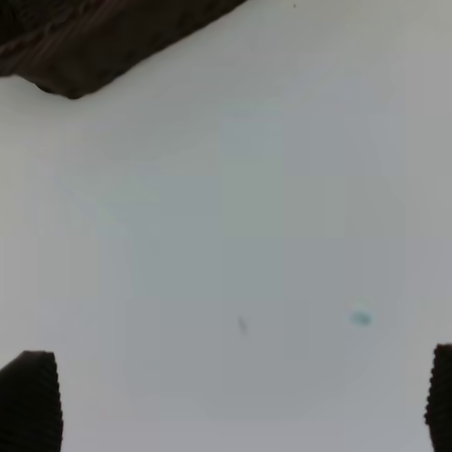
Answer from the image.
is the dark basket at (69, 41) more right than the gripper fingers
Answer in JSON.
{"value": false}
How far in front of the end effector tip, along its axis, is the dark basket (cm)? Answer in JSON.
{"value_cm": 21.5}
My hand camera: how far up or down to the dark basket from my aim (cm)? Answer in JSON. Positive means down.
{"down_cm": -4.4}
